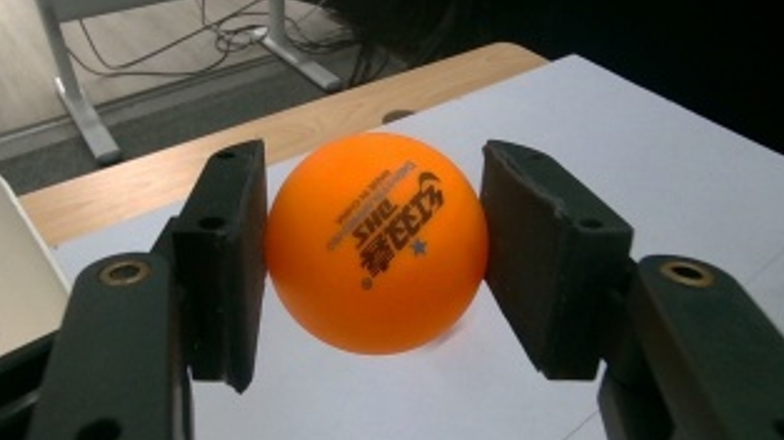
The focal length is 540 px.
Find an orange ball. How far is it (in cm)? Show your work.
Pixel: (378, 221)
Edges: (375, 133), (375, 353)
Size in the image = 353 - 133 = 220 px
Real size ≈ 4.4 cm
Depth = focal length × real size / size in the image = 540 × 4.4 / 220 = 10.8 cm
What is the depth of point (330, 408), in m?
0.304
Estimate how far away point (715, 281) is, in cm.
7.4
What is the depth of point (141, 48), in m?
2.122
